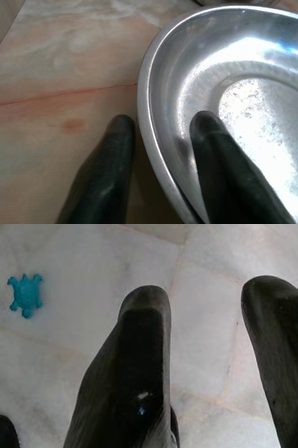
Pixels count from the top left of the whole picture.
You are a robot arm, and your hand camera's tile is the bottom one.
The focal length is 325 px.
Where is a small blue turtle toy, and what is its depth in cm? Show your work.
Pixel: (25, 292)
Endpoints: (25, 273), (25, 317)
Span in the image = 317 - 273 = 44 px
Real span: about 9.3 cm
Distance from the camera = focal length * real span / span in the image = 325 * 9.3 / 44 = 68.7 cm
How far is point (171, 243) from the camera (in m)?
0.70
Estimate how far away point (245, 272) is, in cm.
69.0
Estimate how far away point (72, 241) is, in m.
0.70
